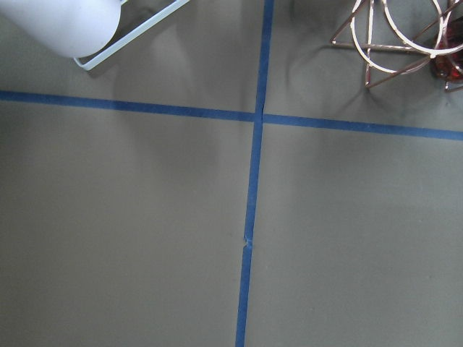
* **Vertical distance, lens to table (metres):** 0.36
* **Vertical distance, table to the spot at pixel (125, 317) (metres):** 0.00
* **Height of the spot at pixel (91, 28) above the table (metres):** 0.09
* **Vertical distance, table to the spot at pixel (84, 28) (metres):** 0.10
